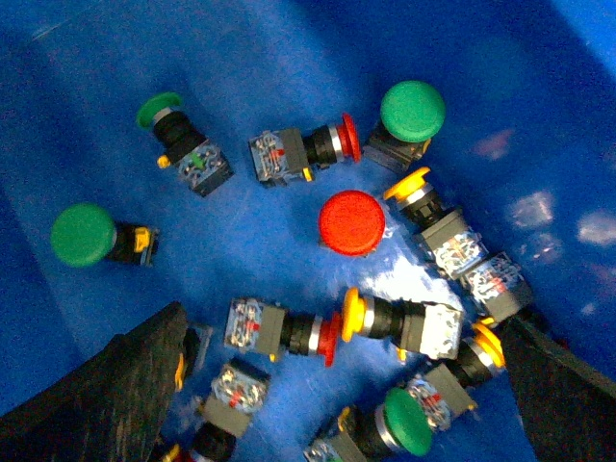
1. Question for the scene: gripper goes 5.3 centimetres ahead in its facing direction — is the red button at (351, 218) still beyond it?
yep
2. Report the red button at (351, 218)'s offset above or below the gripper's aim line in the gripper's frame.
down 3.1 centimetres
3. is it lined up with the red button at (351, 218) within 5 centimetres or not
yep
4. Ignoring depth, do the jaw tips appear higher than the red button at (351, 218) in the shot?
nope
